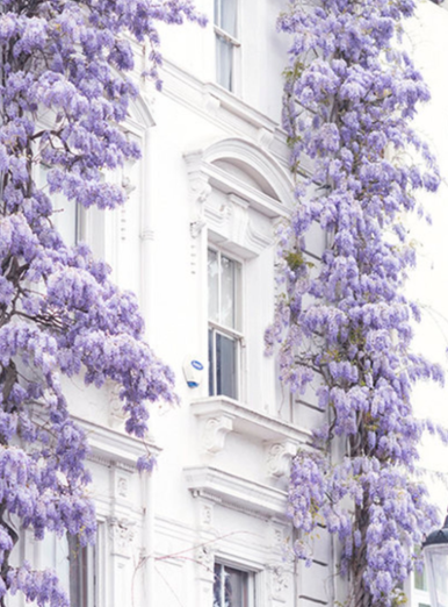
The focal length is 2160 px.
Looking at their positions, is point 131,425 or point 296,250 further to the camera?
point 296,250

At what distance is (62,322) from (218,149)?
4012 millimetres

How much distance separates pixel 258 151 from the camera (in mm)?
22921

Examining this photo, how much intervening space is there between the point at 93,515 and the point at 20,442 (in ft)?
2.93

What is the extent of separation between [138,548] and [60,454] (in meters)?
1.94

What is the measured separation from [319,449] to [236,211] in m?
2.69

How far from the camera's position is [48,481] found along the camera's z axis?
18199mm

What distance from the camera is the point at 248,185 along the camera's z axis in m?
22.8

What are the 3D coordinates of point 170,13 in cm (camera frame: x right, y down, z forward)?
(-51, -271, 2024)

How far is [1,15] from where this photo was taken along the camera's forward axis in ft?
62.6

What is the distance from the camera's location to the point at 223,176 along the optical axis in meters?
22.3

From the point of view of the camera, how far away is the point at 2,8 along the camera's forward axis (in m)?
19.4

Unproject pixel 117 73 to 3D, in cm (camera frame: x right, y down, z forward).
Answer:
(-99, -214, 2022)

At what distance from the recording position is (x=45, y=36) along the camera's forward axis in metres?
19.0

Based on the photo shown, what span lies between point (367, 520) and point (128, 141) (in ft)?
17.4

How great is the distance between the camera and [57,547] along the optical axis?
19327 millimetres

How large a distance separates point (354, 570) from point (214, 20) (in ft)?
19.9

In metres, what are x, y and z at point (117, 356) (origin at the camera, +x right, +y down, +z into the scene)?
(-0.93, 0.46, 18.84)

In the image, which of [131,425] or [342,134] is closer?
[131,425]

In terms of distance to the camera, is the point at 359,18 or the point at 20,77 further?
the point at 359,18

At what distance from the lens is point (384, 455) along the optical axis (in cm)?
2293
